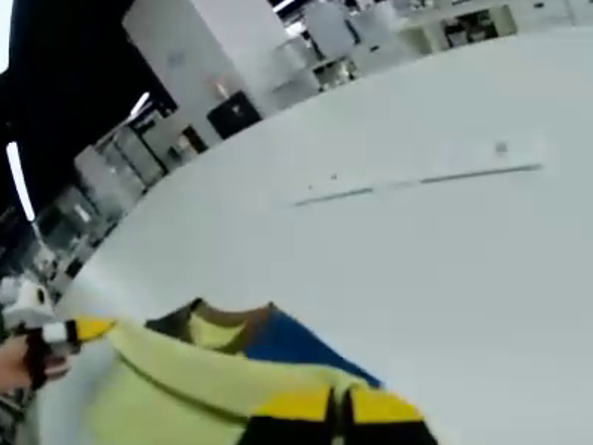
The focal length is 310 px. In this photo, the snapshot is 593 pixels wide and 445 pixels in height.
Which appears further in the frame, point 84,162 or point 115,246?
point 84,162

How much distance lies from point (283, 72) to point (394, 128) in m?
2.353

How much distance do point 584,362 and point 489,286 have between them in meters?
0.078

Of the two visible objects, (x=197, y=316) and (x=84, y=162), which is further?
(x=84, y=162)

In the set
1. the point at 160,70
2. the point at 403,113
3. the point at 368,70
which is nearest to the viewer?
the point at 403,113

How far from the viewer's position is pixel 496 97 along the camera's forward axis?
0.332m

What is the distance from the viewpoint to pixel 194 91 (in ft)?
9.160

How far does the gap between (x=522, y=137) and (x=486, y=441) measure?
0.902ft

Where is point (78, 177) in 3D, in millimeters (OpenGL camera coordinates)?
(-4181, 898, -4863)

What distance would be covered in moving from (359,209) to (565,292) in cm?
21.0

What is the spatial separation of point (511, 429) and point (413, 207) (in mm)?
201

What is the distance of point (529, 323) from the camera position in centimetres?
12.6

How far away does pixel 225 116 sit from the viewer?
2577mm

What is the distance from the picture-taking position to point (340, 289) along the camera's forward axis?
0.772 feet

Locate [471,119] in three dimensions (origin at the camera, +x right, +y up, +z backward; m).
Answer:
(0.208, 0.129, -0.322)

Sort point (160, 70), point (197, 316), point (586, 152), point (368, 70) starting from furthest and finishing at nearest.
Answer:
point (160, 70)
point (368, 70)
point (197, 316)
point (586, 152)

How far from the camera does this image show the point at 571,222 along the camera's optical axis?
0.148 m

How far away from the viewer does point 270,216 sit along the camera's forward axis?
1.367ft

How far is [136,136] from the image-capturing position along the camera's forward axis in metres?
5.602

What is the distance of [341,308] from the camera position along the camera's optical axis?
219 mm

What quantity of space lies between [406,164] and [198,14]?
274.2 cm

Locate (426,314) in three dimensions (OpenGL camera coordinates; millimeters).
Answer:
(79, -57, -173)
